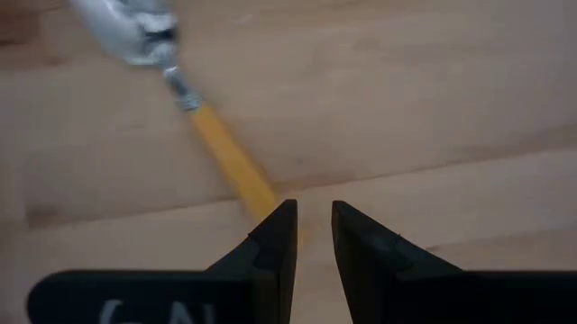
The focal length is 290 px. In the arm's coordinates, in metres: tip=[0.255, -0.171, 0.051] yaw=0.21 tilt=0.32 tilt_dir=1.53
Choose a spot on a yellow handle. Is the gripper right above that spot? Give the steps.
Yellow handle: at (257, 194)
Spot straight below the gripper: (299, 193)
Offset right in the picture ≈ -0.025 m
Offset up in the picture ≈ -0.001 m
Picture right, in the arm's axes = (cos(yaw), sin(yaw)) = (cos(0.21), sin(0.21)) = (0.978, 0.208)
Picture up, in the arm's axes = (-sin(yaw), cos(yaw)) = (-0.208, 0.978)
Move = offset right · picture right + offset up · picture up = -0.025 · (0.978, 0.208) + (-0.001) · (-0.208, 0.978) = (-0.024, -0.006) m
Goal = tip + move = (0.255, -0.171) + (-0.024, -0.006) = (0.231, -0.177) m
Distance to move = √((-0.024)² + (-0.006)²) = 0.025 m
Lined up (within 0.02 m)? 0.025 ≥ 0.02, so no
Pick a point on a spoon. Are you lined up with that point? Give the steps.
Spoon: at (221, 148)
Spot straight below the gripper: (299, 193)
Offset right in the picture ≈ -0.046 m
Offset up in the picture ≈ 0.026 m
Picture right, in the arm's axes = (cos(yaw), sin(yaw)) = (cos(0.21), sin(0.21)) = (0.978, 0.208)
Picture up, in the arm's axes = (-sin(yaw), cos(yaw)) = (-0.208, 0.978)
Move = offset right · picture right + offset up · picture up = -0.046 · (0.978, 0.208) + 0.026 · (-0.208, 0.978) = (-0.050, 0.016) m
Goal = tip + move = (0.255, -0.171) + (-0.050, 0.016) = (0.205, -0.155) m
Distance to move = √((-0.050)² + 0.016²) = 0.052 m
Lined up (within 0.02 m)? 0.052 ≥ 0.02, so no
